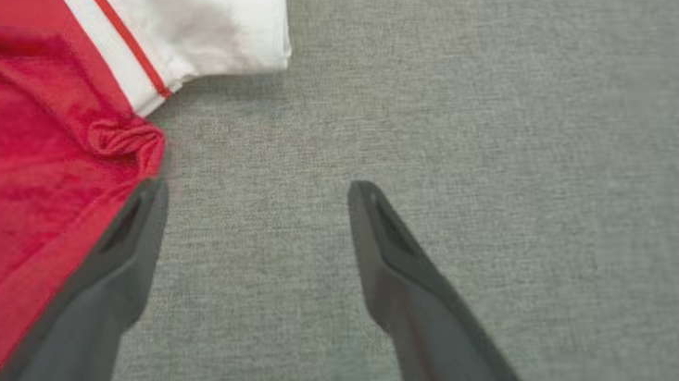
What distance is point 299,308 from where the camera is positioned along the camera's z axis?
155 mm

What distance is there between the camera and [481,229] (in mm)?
175

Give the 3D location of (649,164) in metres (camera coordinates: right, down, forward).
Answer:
(0.114, -0.011, 0.194)

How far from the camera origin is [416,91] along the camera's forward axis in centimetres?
18.5

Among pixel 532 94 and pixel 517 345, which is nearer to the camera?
pixel 517 345

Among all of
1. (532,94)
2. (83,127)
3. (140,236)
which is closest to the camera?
(140,236)

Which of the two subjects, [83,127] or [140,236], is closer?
[140,236]

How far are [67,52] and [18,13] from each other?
0.076ft

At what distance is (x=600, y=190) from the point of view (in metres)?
0.19

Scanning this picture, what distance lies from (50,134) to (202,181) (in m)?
0.06

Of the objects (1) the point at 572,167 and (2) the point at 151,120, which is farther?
(1) the point at 572,167

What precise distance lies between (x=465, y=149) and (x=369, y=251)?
10.0cm

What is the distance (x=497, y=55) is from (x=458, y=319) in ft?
0.48

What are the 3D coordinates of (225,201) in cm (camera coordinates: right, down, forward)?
(-4.0, 0.4, 15.8)

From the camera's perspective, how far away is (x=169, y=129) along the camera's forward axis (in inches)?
6.33

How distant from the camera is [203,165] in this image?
0.16 m

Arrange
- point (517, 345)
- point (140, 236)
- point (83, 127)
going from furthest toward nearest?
point (517, 345)
point (83, 127)
point (140, 236)

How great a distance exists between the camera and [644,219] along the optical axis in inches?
7.38

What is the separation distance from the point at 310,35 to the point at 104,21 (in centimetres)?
8.2

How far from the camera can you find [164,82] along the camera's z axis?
14.7 centimetres

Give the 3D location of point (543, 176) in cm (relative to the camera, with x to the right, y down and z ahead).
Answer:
(7.3, -0.6, 18.5)

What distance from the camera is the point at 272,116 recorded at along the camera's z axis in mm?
170

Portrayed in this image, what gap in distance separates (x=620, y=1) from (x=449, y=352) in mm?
208
